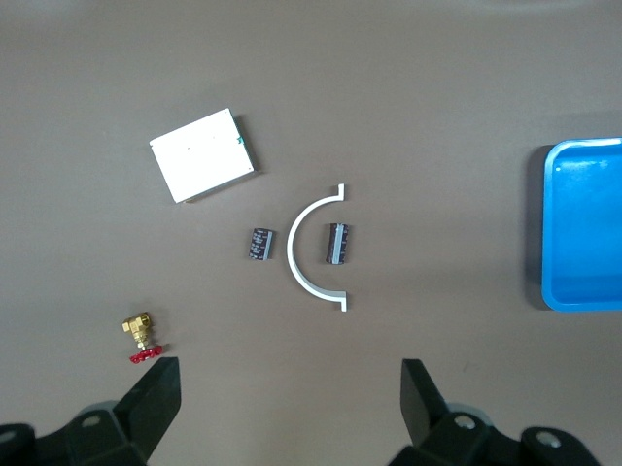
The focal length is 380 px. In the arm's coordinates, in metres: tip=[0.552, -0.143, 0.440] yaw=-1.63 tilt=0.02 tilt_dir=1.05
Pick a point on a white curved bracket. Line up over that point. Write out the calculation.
White curved bracket: pixel (337, 296)
Where the gripper would land: (312, 253)
Offset right in the image ≈ 0.039 m
Offset up in the image ≈ -0.068 m
Image right, in the arm's axes = (cos(yaw), sin(yaw)) = (cos(-1.63), sin(-1.63)) = (-0.059, -0.998)
Image up, in the arm's axes = (-sin(yaw), cos(yaw)) = (0.998, -0.059)
Move = offset right × image right + offset up × image up = 0.039 × (-0.059, -0.998) + (-0.068) × (0.998, -0.059) = (-0.070, -0.035) m
Target = tip + move = (0.552, -0.143) + (-0.070, -0.035) = (0.482, -0.178) m
Distance to move = √((-0.070)² + (-0.035)²) = 0.078 m
Lined up before moving (within 0.02 m)? 0.078 ≥ 0.02, so no
